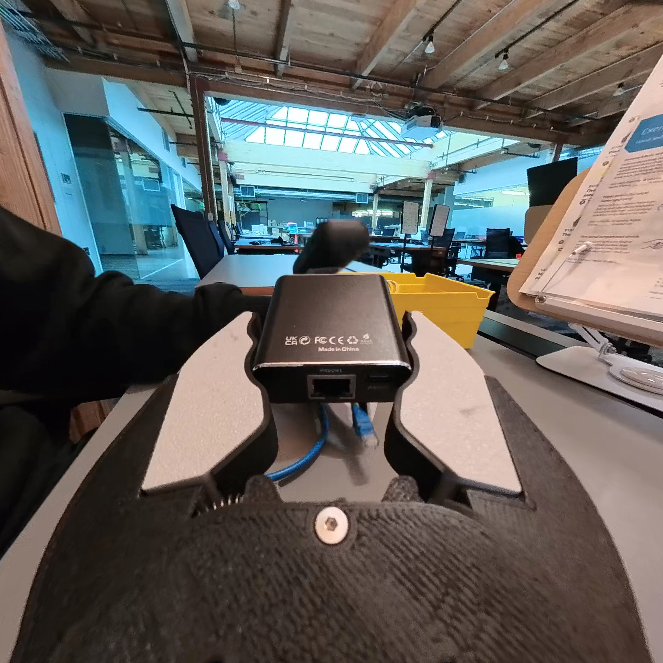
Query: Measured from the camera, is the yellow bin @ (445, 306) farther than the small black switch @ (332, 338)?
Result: Yes
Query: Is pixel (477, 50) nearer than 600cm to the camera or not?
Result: Yes
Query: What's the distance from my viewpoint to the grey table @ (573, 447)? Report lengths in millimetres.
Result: ~262mm
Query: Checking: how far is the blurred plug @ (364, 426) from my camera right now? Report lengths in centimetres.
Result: ~22.7cm
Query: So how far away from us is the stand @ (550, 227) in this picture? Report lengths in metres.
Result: ~0.425m
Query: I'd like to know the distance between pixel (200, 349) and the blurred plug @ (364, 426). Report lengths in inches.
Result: ~6.4in
